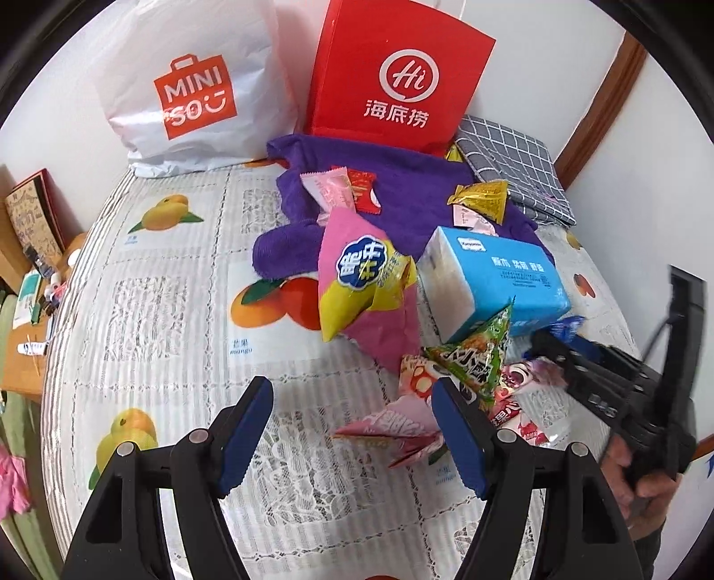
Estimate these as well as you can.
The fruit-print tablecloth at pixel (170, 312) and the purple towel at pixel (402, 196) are 30 cm apart.
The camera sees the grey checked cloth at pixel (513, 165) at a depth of 42 cm.
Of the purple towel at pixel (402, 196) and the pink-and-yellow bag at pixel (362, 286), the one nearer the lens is the pink-and-yellow bag.
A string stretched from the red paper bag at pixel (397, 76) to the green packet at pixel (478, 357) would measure 35 cm.
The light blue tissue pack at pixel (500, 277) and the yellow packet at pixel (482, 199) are 19 cm apart.
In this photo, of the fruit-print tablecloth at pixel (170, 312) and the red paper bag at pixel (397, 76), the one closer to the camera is the fruit-print tablecloth.
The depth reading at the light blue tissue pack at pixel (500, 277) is 20 cm.
